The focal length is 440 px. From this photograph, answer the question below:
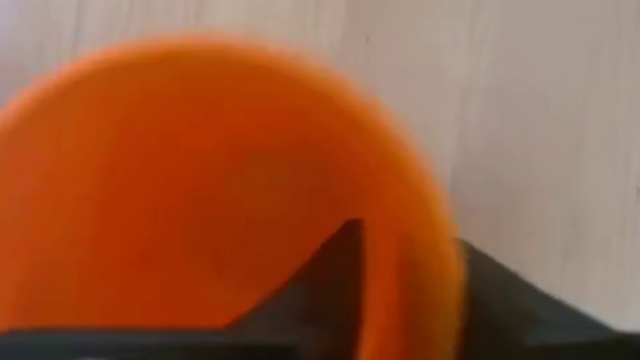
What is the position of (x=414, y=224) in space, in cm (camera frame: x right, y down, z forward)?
(2.3, 1.1, 10.4)

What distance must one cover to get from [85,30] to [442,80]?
123 mm

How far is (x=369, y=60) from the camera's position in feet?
0.494

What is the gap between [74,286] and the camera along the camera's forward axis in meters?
0.118

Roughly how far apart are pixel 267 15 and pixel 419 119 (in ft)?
0.208

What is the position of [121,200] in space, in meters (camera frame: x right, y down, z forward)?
(-0.055, 0.006, 0.126)

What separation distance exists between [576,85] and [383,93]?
0.070 m

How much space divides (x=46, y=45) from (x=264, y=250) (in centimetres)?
10.1

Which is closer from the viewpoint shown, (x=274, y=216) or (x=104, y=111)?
(x=104, y=111)

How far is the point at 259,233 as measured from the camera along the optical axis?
0.151 metres

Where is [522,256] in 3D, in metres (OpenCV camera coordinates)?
(0.073, 0.028, 0.152)

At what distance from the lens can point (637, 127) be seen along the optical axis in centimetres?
14.9

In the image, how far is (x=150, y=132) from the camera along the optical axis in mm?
120

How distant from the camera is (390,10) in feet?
0.491

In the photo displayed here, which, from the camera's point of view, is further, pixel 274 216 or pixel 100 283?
pixel 274 216

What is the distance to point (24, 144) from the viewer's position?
105mm

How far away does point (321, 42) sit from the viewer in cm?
15.1

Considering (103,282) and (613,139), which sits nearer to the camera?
(103,282)

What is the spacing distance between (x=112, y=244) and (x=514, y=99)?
13.8cm

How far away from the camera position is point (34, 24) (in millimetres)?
153

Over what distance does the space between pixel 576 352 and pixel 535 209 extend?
0.118m
